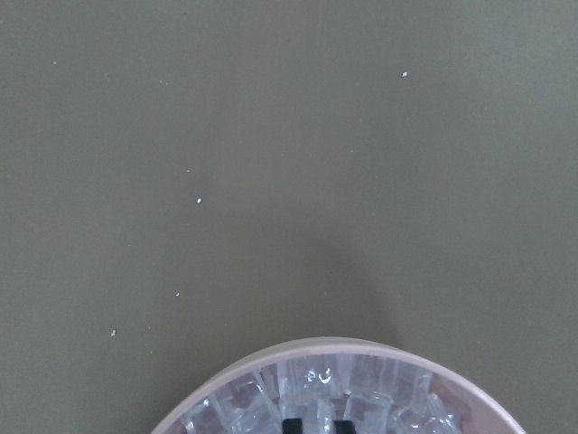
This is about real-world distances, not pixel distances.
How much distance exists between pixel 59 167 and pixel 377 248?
0.20m

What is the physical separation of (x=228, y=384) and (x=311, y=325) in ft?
0.27

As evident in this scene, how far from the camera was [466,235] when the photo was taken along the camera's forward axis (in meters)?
0.27

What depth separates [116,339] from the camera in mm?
262

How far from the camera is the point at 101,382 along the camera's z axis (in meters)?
0.26

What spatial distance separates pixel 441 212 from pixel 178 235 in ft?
0.55

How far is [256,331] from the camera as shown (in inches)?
10.43

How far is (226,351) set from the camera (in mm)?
265

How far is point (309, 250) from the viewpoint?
266 millimetres

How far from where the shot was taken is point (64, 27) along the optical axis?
0.849 feet

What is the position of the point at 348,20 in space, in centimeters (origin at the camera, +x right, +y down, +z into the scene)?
(3.7, -12.5, 26.5)

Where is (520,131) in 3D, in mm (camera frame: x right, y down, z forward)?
(148, -56, 269)

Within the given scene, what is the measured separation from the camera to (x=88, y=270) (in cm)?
26.1

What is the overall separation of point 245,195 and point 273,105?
59 mm

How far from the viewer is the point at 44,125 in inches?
10.19

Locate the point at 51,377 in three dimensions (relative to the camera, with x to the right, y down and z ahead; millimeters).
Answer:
(-148, 98, 261)

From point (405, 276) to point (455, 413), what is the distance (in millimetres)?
87

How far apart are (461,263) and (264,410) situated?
0.504ft
